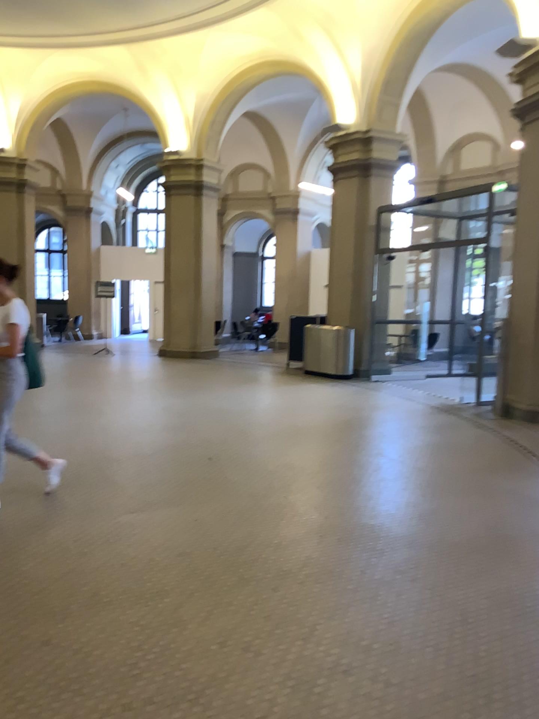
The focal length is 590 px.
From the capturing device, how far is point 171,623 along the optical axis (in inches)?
109

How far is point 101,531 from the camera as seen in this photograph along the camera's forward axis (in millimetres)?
3807

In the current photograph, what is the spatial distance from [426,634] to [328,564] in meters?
0.78

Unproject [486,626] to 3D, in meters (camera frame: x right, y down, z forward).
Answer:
(1.04, 1.32, 2.85)

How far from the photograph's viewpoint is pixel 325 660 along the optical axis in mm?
2535

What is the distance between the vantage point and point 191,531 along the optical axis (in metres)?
3.85

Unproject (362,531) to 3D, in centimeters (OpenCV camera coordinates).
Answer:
(62, 119, 394)

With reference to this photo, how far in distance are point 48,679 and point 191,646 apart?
594mm

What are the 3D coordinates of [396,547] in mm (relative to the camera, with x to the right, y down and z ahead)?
(795, 1223, 3701)

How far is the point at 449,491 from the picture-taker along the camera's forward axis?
188 inches

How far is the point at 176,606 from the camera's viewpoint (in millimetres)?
2930

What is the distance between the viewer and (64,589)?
3.06 metres

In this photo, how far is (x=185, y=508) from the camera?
13.9 ft

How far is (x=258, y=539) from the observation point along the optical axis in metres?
3.75
